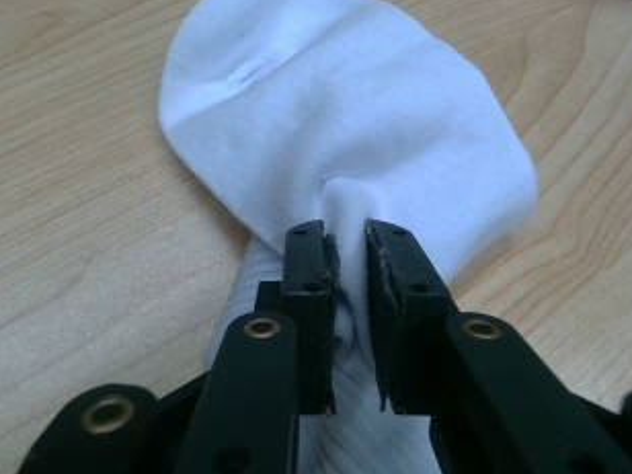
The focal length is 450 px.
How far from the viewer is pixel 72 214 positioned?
0.399 ft

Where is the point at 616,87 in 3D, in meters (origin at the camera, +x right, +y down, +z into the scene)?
(0.119, -0.059, 0.178)

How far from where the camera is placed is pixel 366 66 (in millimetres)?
133

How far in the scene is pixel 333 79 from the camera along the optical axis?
12.7cm

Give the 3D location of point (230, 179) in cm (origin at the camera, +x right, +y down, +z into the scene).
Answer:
(-2.2, -1.5, 11.3)

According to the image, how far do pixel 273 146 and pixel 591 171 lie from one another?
115mm

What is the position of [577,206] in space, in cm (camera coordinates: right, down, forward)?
(8.6, -1.0, 15.0)

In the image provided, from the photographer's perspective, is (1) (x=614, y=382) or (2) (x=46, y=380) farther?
(1) (x=614, y=382)

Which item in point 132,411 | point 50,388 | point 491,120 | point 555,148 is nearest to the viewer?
point 132,411

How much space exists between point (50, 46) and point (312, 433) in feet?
0.485

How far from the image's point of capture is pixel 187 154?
12.5 cm

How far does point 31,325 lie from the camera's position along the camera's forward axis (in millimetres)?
108

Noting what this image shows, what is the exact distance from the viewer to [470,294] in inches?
5.10

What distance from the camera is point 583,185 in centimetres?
15.4

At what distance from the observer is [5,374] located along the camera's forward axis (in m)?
0.102

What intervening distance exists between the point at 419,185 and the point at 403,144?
13 millimetres

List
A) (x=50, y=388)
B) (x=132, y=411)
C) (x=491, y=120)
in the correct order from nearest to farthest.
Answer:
(x=132, y=411) < (x=50, y=388) < (x=491, y=120)

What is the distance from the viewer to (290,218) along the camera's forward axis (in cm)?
10.2

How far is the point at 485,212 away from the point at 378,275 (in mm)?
38

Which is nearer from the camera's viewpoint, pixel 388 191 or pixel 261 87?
pixel 388 191

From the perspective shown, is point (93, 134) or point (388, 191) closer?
point (388, 191)

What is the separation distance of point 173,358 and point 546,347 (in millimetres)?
101
